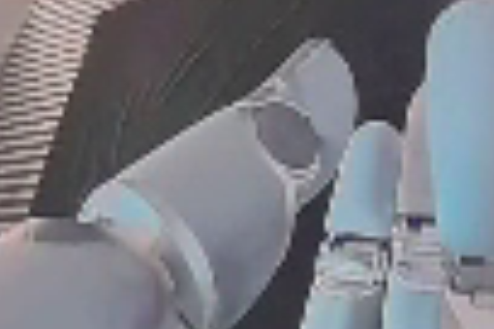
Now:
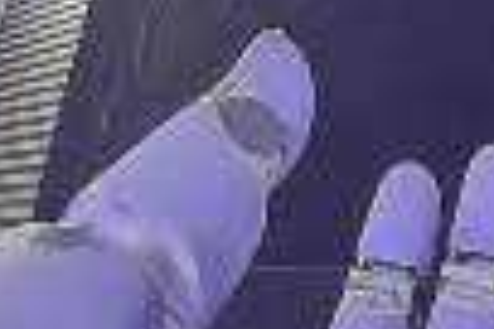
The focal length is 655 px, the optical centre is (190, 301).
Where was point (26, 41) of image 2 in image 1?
[4, 124]
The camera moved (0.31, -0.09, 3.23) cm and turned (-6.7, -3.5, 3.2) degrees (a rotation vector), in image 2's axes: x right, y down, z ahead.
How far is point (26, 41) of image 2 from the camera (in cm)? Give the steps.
In image 1: (4, 124)
Lens distortion: too large to triangulate
Estimated depth ≈ 126.4 cm
